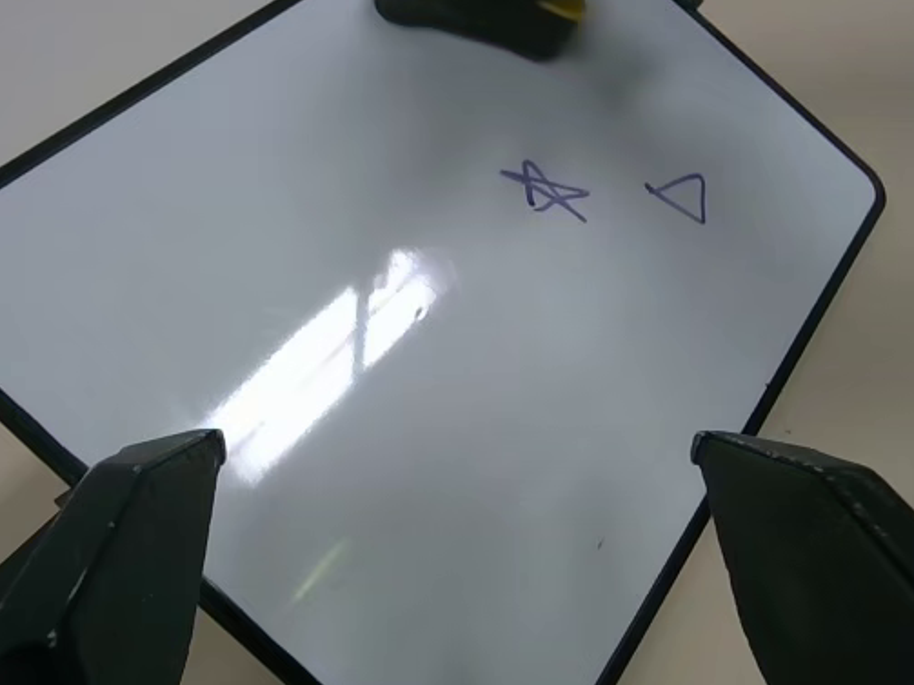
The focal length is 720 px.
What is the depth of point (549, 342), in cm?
20.6
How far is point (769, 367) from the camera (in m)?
0.229
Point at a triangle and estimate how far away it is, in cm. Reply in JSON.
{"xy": [676, 197], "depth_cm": 24.2}
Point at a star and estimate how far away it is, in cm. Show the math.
Location: (549, 189)
Edge pixels: (505, 170), (577, 209)
Size in the image = sqrt((577 - 505)^2 + (209 - 170)^2) = 82 px
Real size ≈ 2.6 cm
Distance from the camera = focal length * real size / size in the image = 720 * 2.6 / 82 = 22.8 cm
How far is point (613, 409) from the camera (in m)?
0.204
